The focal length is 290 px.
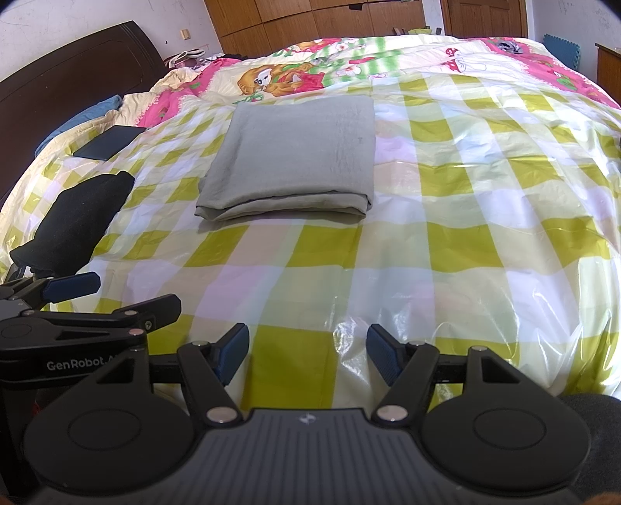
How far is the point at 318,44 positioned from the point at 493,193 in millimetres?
1025

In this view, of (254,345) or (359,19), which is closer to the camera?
(254,345)

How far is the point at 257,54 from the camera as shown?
1.910 meters

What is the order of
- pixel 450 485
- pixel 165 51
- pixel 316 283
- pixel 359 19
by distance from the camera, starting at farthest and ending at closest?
pixel 359 19, pixel 165 51, pixel 316 283, pixel 450 485

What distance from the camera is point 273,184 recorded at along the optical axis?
0.283 m

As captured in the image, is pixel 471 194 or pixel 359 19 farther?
pixel 359 19

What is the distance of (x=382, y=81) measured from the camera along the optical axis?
51.0 centimetres

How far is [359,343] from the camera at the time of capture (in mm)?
159

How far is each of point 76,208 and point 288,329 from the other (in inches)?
17.76

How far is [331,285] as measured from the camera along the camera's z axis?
19.5 cm

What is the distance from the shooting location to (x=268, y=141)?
0.337 m

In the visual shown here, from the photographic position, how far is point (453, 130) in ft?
1.040

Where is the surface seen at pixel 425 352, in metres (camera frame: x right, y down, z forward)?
(0.038, 0.030, 0.084)

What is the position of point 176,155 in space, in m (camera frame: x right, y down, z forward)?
(-0.236, -0.190, 0.469)

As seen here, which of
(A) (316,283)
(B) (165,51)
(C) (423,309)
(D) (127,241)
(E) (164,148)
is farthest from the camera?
(B) (165,51)

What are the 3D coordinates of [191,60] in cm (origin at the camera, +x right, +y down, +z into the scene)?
(-68.4, -119.4, 134.1)

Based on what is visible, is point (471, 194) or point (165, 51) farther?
point (165, 51)

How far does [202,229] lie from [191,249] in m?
0.031

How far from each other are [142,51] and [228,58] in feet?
1.644

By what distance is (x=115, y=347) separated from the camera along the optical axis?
0.087 m

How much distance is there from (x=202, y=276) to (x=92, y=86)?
50.52 inches

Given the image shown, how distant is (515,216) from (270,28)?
2359mm

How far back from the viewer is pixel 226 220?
29.4 cm
